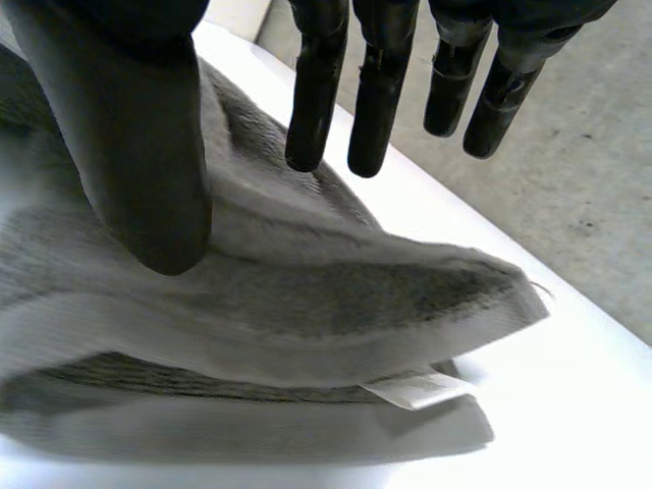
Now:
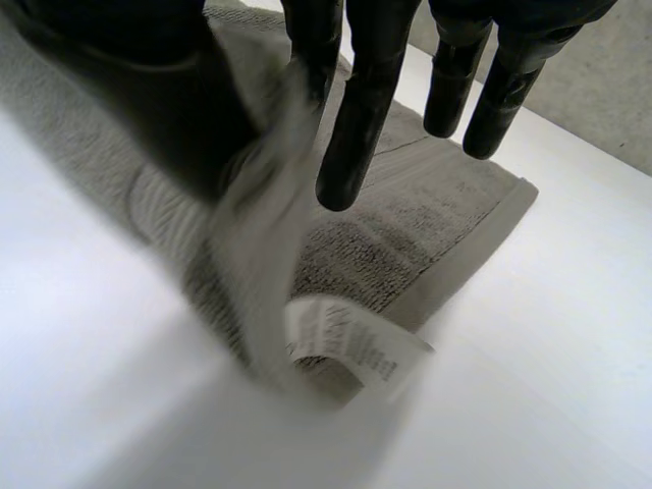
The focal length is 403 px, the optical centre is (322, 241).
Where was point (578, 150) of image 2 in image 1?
[642, 356]
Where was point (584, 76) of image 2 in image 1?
[649, 272]
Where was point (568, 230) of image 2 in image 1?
[650, 481]
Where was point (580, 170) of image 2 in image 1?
[649, 386]
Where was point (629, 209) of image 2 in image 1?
out of view
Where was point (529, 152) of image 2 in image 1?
[585, 348]
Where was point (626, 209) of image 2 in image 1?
out of view
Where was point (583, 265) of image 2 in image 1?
out of view
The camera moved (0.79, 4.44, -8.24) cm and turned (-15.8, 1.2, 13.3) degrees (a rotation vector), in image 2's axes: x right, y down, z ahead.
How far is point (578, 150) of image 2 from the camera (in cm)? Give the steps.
In image 1: (642, 356)
Lens distortion: small
Corrected for the turn = (642, 356) rotated by (15.8, -1.2, -13.3) degrees = (629, 169)
Disparity in x = 629 - 578 = 51 px
Pixels from centre = 629 - 322 = 307 px
Depth = (focal length · move right - pixels from centre · move ahead) / disparity = (403 · 0.79 - 307 · (-8.24)) / 51 = (318.37 - (-2529.68)) / 51 = 2848.05 / 51 = 55.8 cm
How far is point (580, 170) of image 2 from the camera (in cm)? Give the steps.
In image 1: (649, 386)
Lens distortion: small
Corrected for the turn = (649, 386) rotated by (15.8, -1.2, -13.3) degrees = (636, 196)
Disparity in x = 636 - 580 = 56 px
Pixels from centre = 636 - 322 = 314 px
Depth = (focal length · move right - pixels from centre · move ahead) / disparity = (403 · 0.79 - 314 · (-8.24)) / 56 = (318.37 - (-2587.36)) / 56 = 2905.73 / 56 = 51.9 cm
